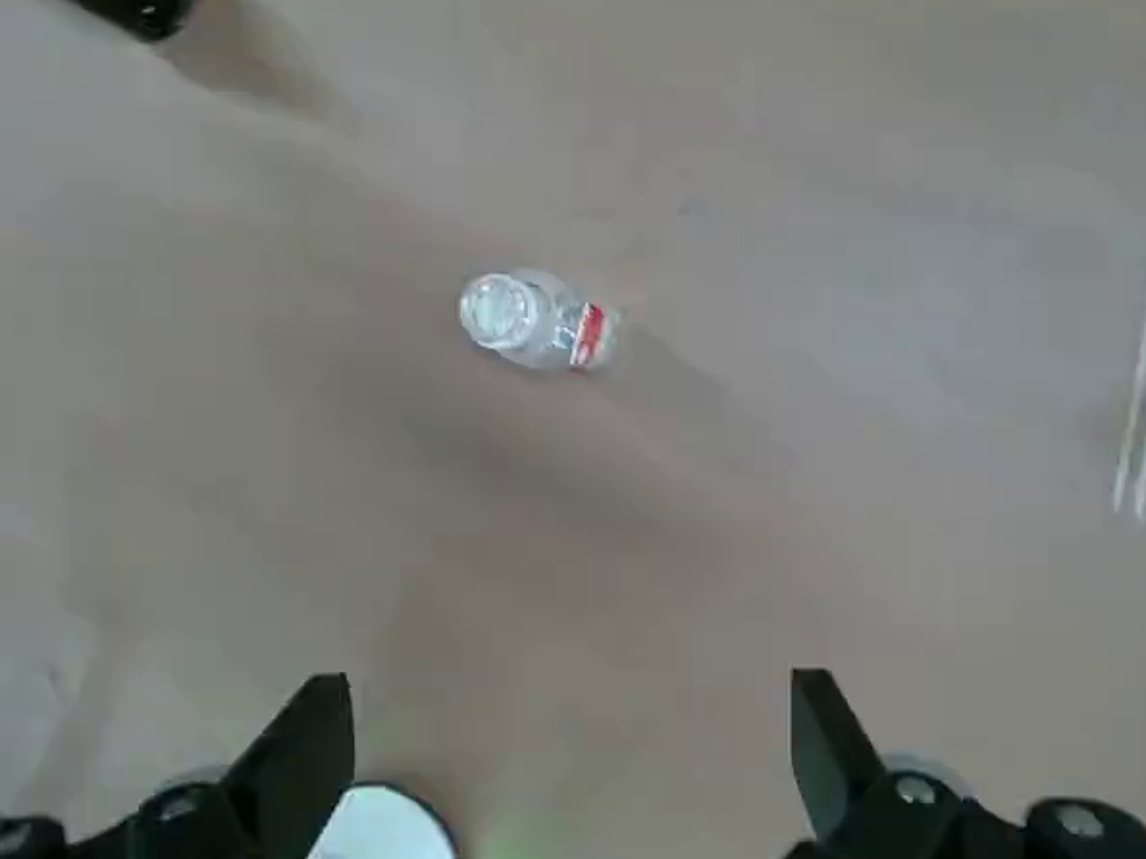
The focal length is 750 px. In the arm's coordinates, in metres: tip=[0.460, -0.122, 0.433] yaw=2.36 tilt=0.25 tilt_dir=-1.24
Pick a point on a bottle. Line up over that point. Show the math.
Bottle: pixel (524, 314)
Spot straight below the gripper: (733, 479)
Error right in the image ~ -0.102 m
Error up in the image ~ 0.109 m
Image right, in the arm's axes = (cos(yaw), sin(yaw)) = (cos(2.36), sin(2.36)) = (-0.710, 0.704)
Image up, in the arm's axes = (-sin(yaw), cos(yaw)) = (-0.704, -0.710)
Move = error right * image right + error up * image up = -0.102 * (-0.710, 0.704) + 0.109 * (-0.704, -0.710) = (-0.004, -0.149) m
New position = tip + move = (0.460, -0.122) + (-0.004, -0.149) = (0.456, -0.271) m
Length of the move = sqrt((-0.004)**2 + (-0.149)**2) = 0.149 m
Lined up before moving (within 0.02 m)? 0.149 >= 0.02, so no
